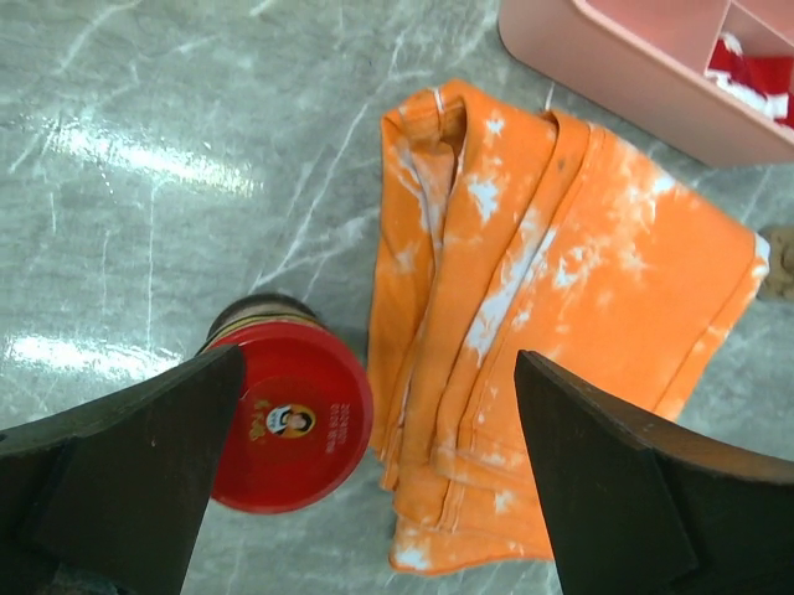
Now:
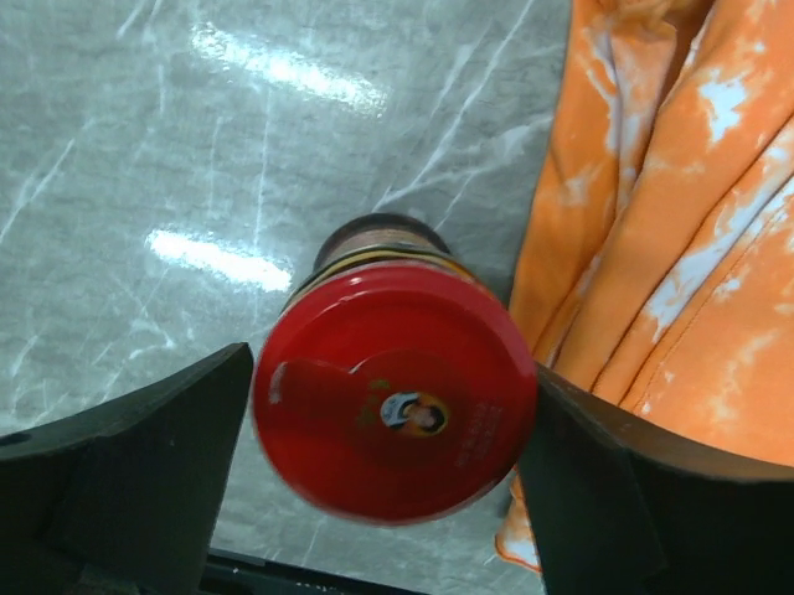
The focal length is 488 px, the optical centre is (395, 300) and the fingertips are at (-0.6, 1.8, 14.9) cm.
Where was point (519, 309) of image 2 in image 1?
[376, 355]
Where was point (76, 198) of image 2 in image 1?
out of view
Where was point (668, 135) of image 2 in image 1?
[455, 219]
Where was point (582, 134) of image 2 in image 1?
[402, 220]
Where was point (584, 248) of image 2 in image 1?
[418, 304]
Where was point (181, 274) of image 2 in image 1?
[78, 367]
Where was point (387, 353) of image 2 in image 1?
[265, 381]
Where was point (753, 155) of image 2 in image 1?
[514, 227]
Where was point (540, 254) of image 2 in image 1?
[386, 312]
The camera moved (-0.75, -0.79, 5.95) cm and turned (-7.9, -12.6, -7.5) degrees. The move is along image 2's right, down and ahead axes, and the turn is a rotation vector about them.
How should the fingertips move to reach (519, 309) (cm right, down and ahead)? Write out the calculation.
Match in image 1: (376, 355)
Lens distortion: small
With the camera's turn undone = (376, 355) rotated by (7.9, 12.6, 7.5) degrees = (481, 292)
Shift in x = 481 − 519 = -38 px
Pixels from centre = 481 − 395 = 86 px
Depth = (focal length × move right − pixels from centre × move ahead) ÷ shift = (488 × (-0.75) − 86 × 5.95) ÷ (-38) = (-366 − 511.7) ÷ (-38) = -877.7 ÷ (-38) = 23.1 cm
Right of the camera = (x − centre x) × depth ÷ focal length = (519 − 395) × 23.1 ÷ 488 = 5.9 cm
Down from the camera = (y − centre y) × depth ÷ focal length = (309 − 300) × 23.1 ÷ 488 = 0.4 cm
Offset = (right, down, depth) − fingertips = (5.9, 0.4, 23.1) − (-0.6, 1.8, 14.9) = (6.5, -1.4, 8.2) cm
Would closing now pinch that exact spot? no
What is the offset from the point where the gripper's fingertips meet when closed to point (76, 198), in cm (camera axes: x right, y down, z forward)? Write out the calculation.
Match in image 1: out of view, so can't triangulate
Estimated depth ≈ 22.3 cm
Right of the camera ≈ -14.8 cm
Down from the camera ≈ -4.7 cm
Offset = (right, down, depth) − fingertips = (-14.8, -4.7, 22.3) − (-0.6, 1.8, 14.9) = (-14.2, -6.5, 7.4) cm
Would closing now pinch that exact spot? no
